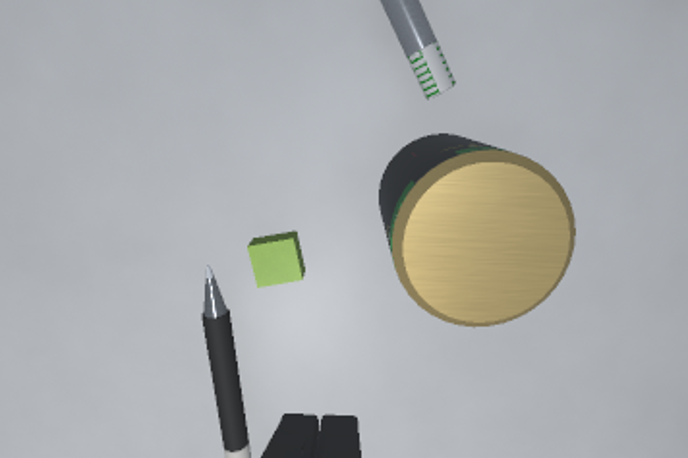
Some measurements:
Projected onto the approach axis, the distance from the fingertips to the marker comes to 17.4 cm.
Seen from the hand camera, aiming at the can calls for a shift up.
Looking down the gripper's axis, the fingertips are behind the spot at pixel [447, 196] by 8.3 cm.
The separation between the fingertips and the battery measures 21.1 cm.
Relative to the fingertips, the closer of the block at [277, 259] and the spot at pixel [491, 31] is the block at [277, 259].
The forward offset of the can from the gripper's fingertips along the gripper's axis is 8.4 cm.
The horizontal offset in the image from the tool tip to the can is 5.2 cm right.
